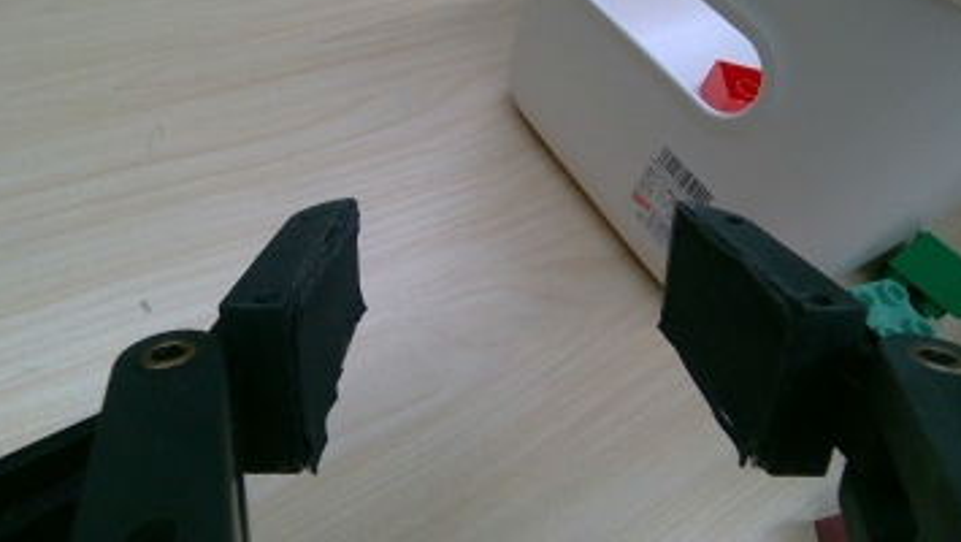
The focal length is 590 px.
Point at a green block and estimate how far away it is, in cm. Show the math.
Position in the image: (929, 266)
Edge pixels: (928, 297), (959, 256)
Apparent span = sqrt((959 - 928)^2 + (297 - 256)^2) = 51 px
Physical span ≈ 2.0 cm
Depth = focal length * physical span / apparent span = 590 * 2.0 / 51 = 23.1 cm
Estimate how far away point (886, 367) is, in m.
0.063
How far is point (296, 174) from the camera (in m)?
0.252
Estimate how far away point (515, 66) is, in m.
0.269
